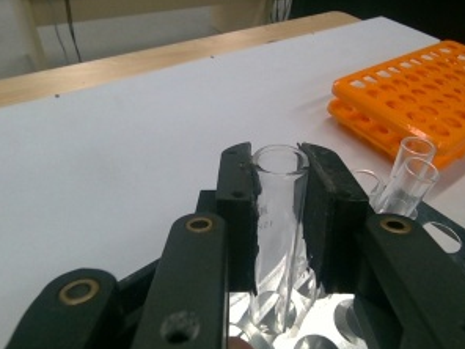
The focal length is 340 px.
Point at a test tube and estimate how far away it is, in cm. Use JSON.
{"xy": [280, 161], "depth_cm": 9.4}
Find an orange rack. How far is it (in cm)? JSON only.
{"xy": [442, 93], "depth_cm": 33.5}
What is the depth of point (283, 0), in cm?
182.4
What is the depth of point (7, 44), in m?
1.941
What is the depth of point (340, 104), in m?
0.345
